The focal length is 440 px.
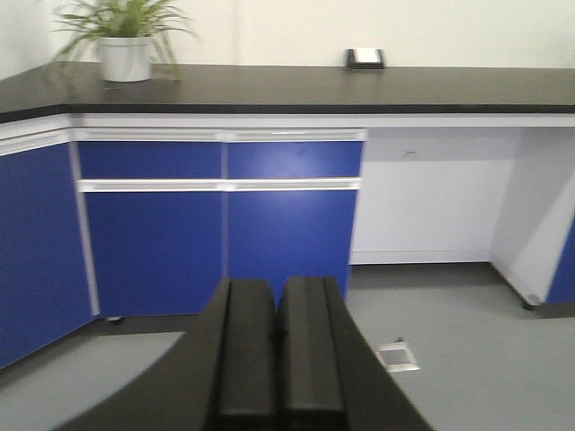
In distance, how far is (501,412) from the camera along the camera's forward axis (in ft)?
3.943

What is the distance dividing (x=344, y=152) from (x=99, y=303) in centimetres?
87.0

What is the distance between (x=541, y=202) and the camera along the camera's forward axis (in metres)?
1.538

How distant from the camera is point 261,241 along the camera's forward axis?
1336mm

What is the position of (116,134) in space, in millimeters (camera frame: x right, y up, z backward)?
(-419, 161, -1158)

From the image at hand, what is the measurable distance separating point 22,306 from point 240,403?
1.322 metres

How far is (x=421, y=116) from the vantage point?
1.191m

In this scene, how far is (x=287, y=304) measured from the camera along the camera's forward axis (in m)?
0.101

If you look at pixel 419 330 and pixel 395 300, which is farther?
pixel 395 300

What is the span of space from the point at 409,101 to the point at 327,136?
23.8 centimetres

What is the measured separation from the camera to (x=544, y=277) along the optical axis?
5.007 feet

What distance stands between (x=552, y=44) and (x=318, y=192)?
4.410ft

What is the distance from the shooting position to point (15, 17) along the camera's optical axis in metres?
1.415

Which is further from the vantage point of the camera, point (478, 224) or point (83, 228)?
point (478, 224)

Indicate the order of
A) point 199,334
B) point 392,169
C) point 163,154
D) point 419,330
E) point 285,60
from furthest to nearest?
point 285,60
point 392,169
point 419,330
point 163,154
point 199,334

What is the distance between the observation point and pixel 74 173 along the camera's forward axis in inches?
46.72

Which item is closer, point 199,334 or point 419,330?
point 199,334

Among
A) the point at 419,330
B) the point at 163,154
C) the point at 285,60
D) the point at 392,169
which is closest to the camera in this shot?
the point at 163,154

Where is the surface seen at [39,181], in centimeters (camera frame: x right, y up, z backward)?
(-59.7, 3.6, -112.1)

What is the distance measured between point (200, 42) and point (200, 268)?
907 mm

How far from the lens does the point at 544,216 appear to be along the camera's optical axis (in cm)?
152.4

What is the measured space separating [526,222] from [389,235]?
487mm

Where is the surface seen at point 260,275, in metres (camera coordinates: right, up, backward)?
(-0.055, -0.244, -1.371)
